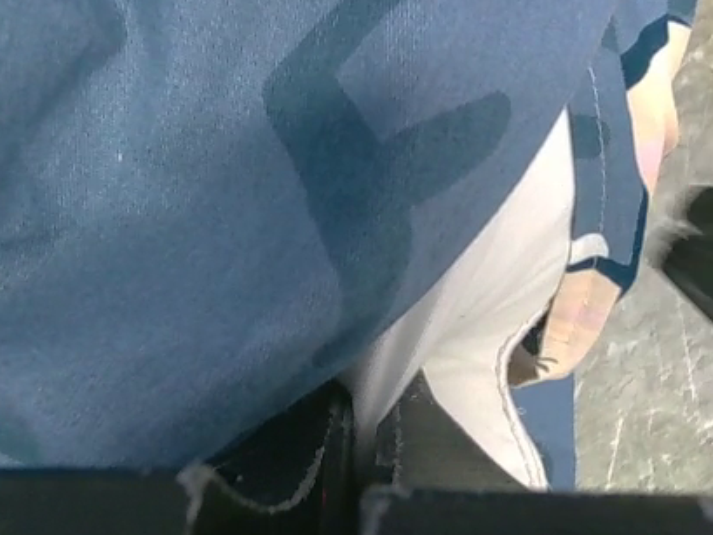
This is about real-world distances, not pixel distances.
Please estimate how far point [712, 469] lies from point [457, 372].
roughly 0.384m
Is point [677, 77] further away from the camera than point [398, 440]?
yes
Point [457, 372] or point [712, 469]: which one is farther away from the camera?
point [712, 469]
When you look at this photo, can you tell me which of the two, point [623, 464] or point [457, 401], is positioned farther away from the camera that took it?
point [623, 464]
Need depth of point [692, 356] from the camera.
roughly 0.416m
